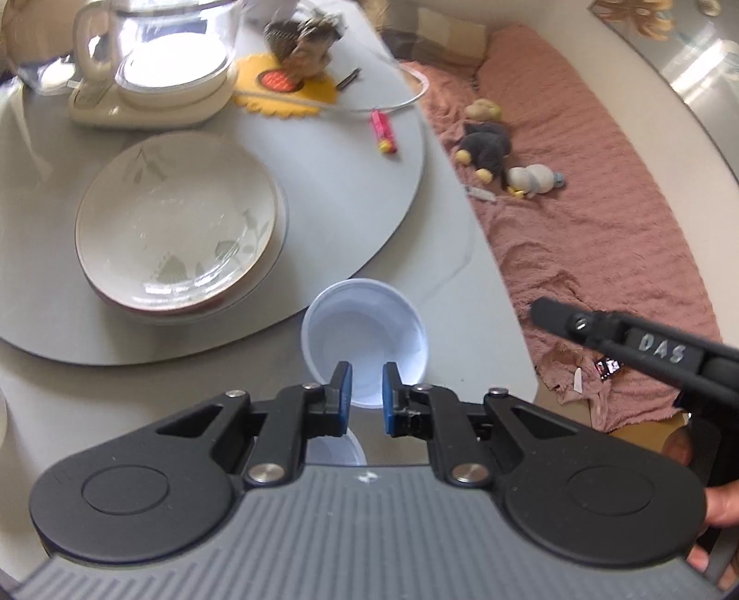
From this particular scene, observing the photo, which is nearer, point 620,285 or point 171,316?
point 171,316

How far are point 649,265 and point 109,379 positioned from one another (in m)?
1.435

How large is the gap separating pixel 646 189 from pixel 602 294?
0.456 meters

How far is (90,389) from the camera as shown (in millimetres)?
226

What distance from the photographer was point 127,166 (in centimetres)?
25.6

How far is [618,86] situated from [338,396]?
1792 millimetres

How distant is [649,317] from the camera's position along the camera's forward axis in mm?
927

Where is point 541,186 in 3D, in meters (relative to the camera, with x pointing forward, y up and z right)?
(1.176, 0.403, 0.665)

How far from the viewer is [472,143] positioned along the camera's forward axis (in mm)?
1123

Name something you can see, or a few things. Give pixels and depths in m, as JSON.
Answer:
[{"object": "pale blue bowl", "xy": [365, 323], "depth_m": 0.354}, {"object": "grey turntable", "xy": [351, 194], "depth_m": 0.391}]

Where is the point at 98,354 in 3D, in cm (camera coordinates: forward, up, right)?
(22.9, -5.5, -23.2)

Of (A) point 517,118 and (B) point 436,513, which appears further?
(A) point 517,118

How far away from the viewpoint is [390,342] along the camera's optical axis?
0.356 metres

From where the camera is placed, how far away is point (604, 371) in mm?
956

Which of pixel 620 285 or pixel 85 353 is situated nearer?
pixel 85 353

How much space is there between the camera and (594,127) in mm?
1106

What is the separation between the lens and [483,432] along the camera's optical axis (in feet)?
0.299

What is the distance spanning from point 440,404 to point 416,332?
23.3cm
